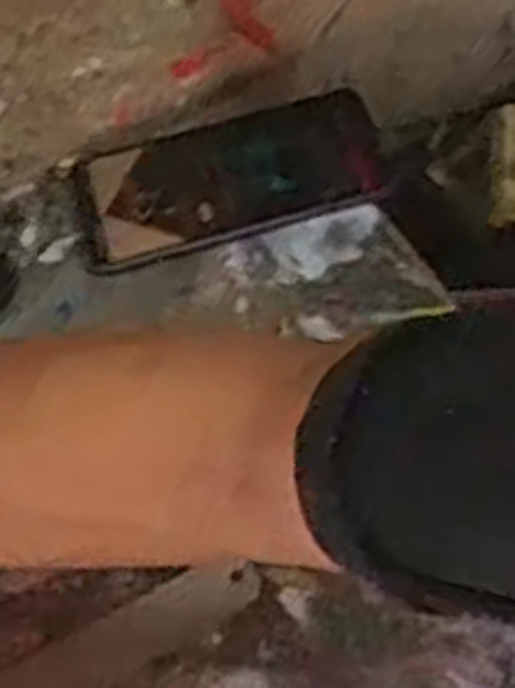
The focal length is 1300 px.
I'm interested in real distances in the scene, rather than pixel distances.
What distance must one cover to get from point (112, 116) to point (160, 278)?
0.348 feet

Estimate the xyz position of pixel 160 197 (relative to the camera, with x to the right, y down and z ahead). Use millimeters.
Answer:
(-51, -77, 674)

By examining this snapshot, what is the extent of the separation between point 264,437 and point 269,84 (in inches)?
14.87

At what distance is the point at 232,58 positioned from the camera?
71.4 cm

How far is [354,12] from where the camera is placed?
0.759 m

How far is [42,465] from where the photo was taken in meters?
0.413

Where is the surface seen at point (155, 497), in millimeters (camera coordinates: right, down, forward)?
(-32, 47, 415)

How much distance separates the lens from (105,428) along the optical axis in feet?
1.329

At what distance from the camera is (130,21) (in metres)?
0.657

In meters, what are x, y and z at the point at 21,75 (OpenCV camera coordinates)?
(-0.120, -0.137, 0.648)

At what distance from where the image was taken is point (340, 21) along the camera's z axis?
2.502 ft

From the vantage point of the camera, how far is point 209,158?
682 mm

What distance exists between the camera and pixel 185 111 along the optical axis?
0.723m

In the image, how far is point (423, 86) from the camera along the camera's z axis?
849 millimetres
